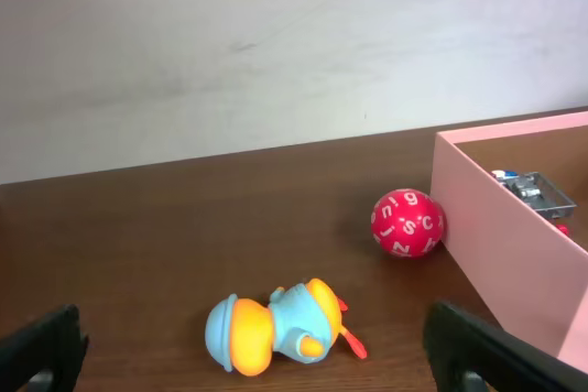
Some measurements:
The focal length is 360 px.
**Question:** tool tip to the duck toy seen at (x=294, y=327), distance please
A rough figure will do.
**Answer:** About 0.17m.

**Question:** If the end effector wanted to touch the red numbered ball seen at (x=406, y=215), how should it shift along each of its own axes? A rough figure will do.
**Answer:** 0.13m to the right, then 0.08m down, then 0.21m forward.

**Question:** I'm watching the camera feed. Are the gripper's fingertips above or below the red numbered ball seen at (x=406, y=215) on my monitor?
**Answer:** Below.

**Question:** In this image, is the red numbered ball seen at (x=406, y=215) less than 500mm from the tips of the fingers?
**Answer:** Yes.

